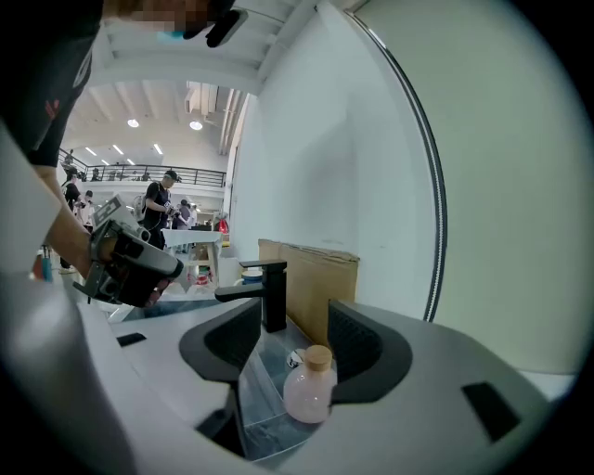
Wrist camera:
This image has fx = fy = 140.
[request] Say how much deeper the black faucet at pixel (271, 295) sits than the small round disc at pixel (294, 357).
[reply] 8.6 cm.
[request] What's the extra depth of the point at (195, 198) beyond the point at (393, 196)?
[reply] 611.7 cm.
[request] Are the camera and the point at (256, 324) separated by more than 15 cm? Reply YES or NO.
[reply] NO.
